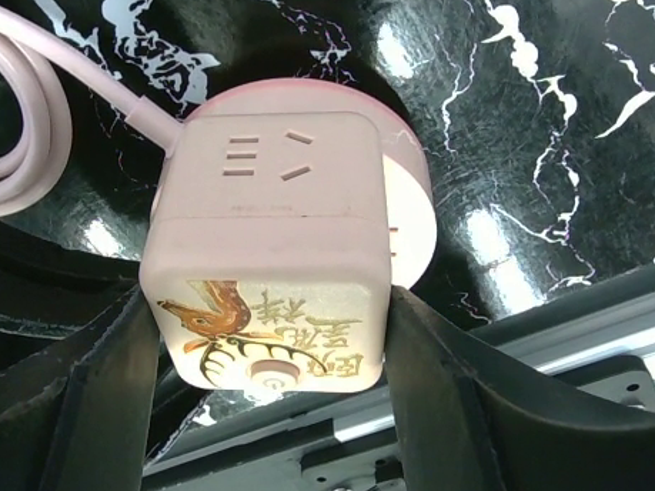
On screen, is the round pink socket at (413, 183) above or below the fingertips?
Above.

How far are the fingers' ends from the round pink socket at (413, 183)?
5.8 centimeters.

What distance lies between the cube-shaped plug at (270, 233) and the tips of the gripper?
3.2 centimeters.

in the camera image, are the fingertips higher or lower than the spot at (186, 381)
Higher.

